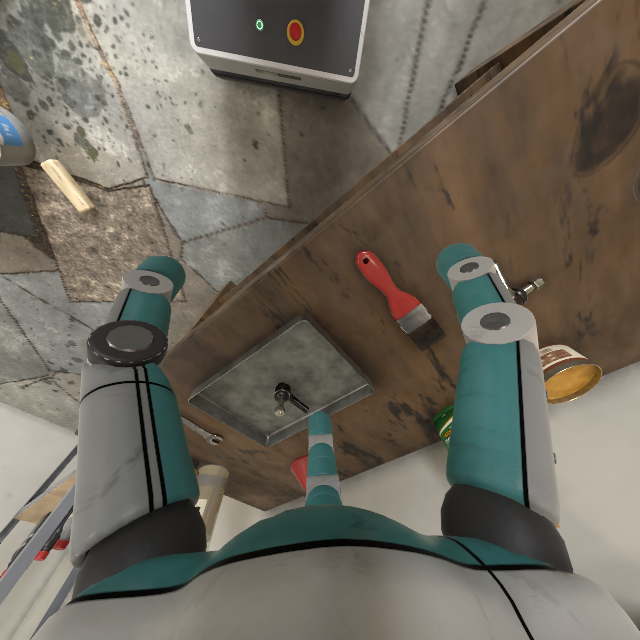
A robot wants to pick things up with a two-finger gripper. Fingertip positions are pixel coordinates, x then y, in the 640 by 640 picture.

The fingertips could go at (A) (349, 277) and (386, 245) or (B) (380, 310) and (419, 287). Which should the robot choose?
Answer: B

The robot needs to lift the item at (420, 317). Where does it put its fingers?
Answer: [[383, 314], [418, 289]]

